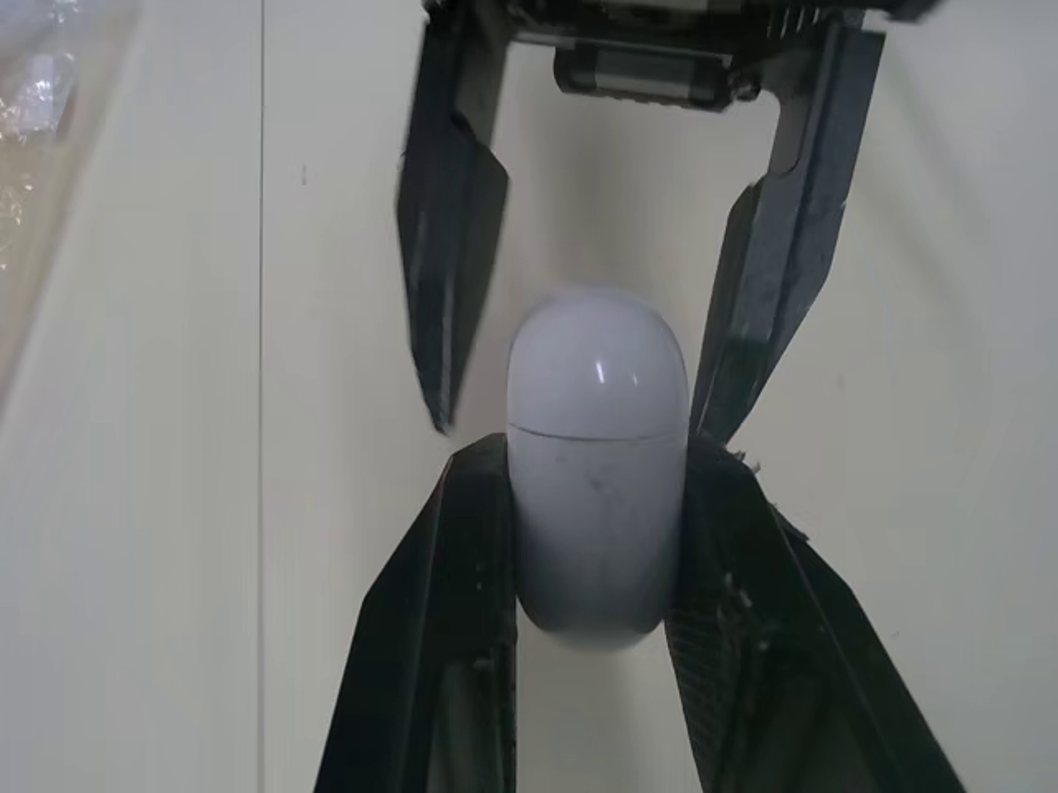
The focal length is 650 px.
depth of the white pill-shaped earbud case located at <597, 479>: 2.7 inches
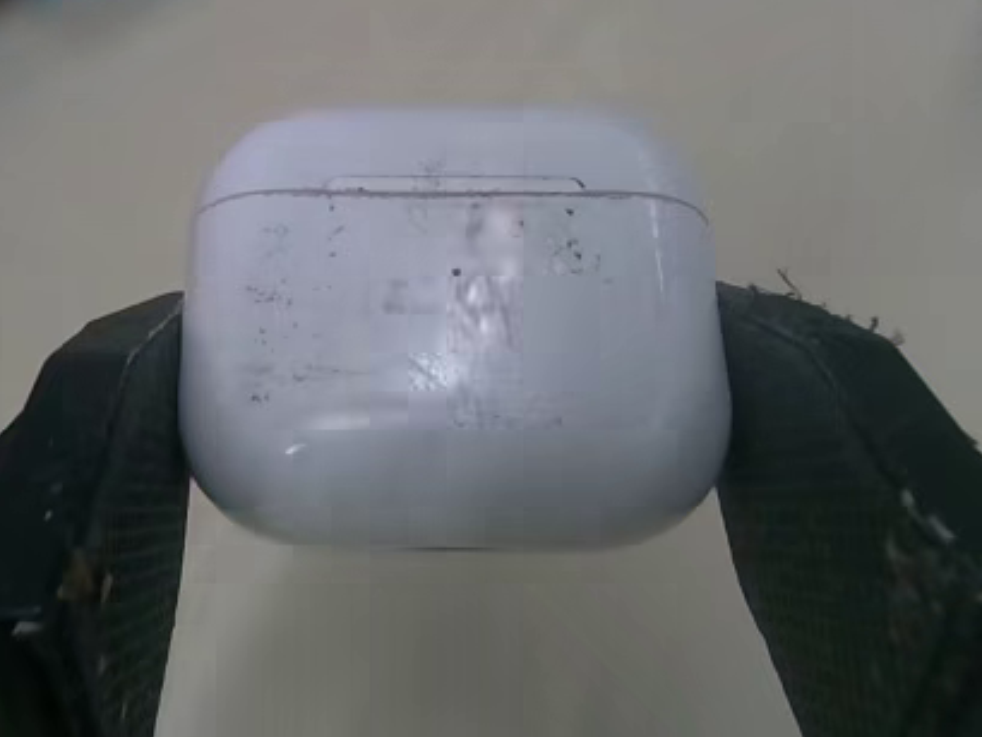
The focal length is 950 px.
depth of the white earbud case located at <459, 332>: 3.2 inches
